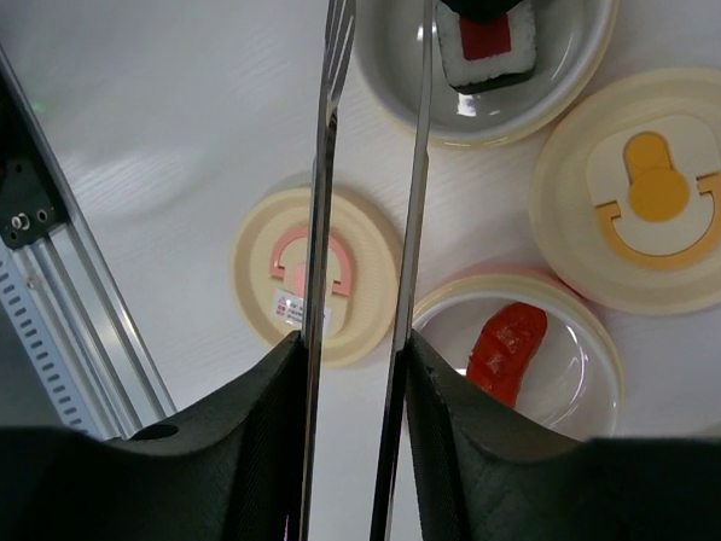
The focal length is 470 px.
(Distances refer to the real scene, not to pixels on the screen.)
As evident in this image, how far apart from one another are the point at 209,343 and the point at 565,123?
27.5 cm

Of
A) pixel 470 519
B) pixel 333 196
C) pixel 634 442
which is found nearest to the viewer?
pixel 634 442

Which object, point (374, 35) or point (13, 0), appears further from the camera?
point (13, 0)

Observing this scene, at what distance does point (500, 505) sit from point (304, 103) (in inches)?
10.56

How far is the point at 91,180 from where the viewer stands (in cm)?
35.5

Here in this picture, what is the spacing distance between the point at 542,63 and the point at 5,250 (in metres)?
0.436

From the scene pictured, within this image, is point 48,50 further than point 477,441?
Yes

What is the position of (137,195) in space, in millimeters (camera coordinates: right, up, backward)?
(-162, 55, -344)

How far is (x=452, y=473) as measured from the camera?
68 millimetres

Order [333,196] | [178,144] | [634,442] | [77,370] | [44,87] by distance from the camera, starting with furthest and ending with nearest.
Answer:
1. [77,370]
2. [44,87]
3. [178,144]
4. [333,196]
5. [634,442]

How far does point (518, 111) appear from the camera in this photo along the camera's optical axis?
216 mm

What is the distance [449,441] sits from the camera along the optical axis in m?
0.072

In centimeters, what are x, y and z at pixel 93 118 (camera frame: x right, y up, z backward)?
(-19.3, 11.0, -34.1)

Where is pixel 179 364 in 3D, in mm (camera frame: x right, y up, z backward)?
(-140, -73, -367)

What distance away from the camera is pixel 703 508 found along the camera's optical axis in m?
0.031

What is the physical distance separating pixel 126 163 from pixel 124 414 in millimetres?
211

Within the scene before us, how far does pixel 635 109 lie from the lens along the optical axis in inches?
8.42

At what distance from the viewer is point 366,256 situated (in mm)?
278

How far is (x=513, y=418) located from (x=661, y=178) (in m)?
0.187

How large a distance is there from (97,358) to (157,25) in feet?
0.868

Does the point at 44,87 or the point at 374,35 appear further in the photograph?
the point at 44,87

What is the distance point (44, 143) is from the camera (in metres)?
0.362

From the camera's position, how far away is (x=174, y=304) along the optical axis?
0.355m
